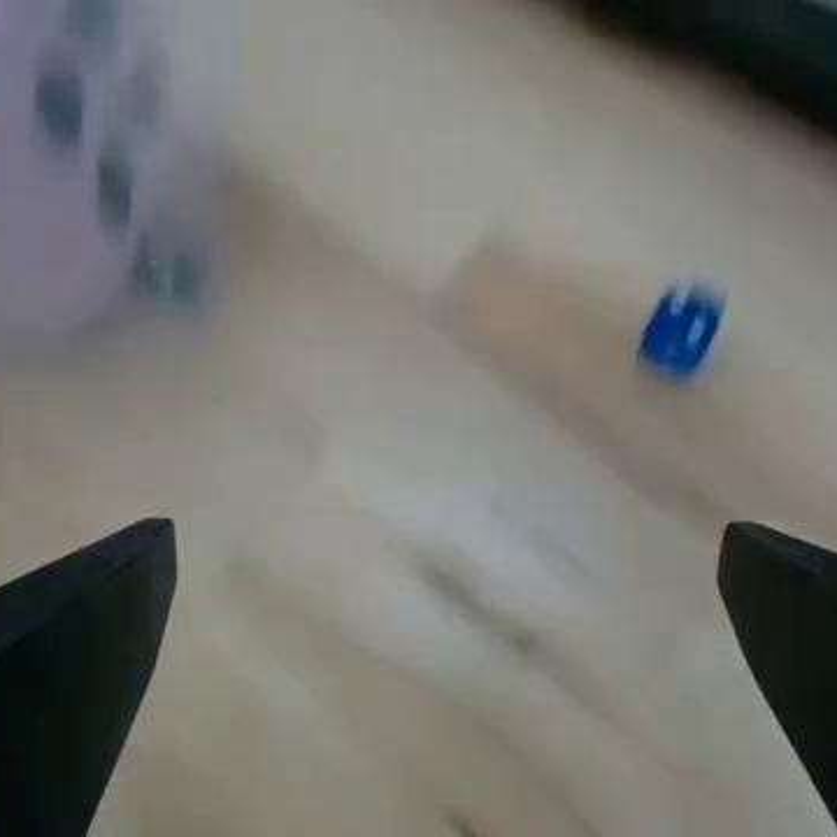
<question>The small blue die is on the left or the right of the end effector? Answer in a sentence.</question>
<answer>With the gripper as reference, the small blue die sits to the right.</answer>
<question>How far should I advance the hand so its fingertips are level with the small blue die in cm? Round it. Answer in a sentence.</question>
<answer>The small blue die lies ahead of the gripper tips, along the gripper axis, by 7 centimetres.</answer>
